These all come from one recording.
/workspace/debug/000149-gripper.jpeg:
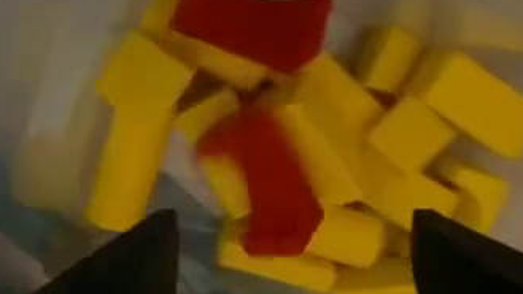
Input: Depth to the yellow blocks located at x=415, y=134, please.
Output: 255 mm.
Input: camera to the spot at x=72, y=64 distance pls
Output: 255 mm.
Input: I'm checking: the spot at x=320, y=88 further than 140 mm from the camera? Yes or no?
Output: Yes.
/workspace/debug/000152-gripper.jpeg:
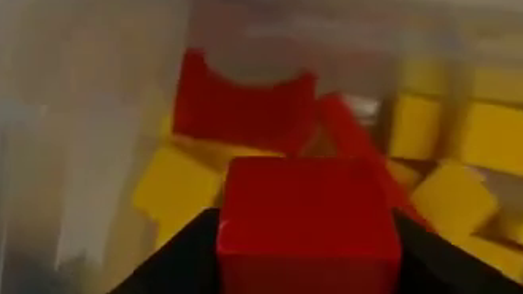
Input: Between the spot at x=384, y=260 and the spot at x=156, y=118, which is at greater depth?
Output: The spot at x=156, y=118.
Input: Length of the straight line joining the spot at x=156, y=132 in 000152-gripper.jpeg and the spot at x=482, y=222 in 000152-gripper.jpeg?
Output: 164 mm.
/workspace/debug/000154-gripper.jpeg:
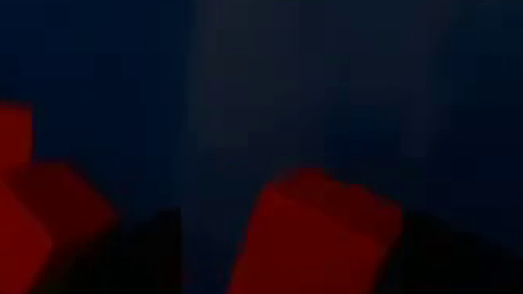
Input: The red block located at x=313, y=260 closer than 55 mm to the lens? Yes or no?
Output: No.
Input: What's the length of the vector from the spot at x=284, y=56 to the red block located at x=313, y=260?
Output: 52 mm.
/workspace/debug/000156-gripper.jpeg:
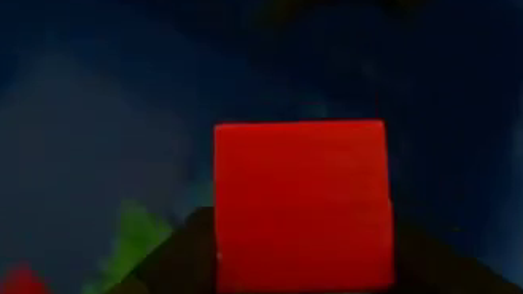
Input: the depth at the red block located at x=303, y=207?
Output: 84 mm.
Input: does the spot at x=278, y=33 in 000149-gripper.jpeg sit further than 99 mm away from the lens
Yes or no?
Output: Yes.
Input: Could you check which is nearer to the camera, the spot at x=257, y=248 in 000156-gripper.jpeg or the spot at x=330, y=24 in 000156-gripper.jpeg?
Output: The spot at x=257, y=248 in 000156-gripper.jpeg.
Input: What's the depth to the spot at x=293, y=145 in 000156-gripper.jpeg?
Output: 86 mm.
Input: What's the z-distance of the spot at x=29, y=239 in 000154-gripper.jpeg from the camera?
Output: 138 mm.
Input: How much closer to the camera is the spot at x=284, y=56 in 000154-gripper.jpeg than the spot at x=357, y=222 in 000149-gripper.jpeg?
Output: 139 mm.
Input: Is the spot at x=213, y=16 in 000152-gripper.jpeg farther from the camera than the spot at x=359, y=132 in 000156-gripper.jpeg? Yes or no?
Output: Yes.
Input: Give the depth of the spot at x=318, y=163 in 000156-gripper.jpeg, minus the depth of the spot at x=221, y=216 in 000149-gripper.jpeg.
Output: -191 mm.
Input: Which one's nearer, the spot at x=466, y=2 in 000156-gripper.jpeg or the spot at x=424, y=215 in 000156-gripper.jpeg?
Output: The spot at x=466, y=2 in 000156-gripper.jpeg.
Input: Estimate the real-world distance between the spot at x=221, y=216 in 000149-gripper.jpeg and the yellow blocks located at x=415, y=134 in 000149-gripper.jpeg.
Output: 109 mm.
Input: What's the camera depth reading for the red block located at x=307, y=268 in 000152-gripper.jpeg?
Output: 80 mm.
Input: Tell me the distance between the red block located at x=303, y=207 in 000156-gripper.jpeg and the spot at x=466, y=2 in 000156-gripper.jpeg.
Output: 329 mm.
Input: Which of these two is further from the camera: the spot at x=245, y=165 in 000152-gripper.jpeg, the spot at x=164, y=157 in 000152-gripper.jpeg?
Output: The spot at x=164, y=157 in 000152-gripper.jpeg.
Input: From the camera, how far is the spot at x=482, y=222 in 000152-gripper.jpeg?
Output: 245 mm.
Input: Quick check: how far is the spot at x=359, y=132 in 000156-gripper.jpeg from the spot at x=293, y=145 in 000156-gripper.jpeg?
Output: 11 mm.
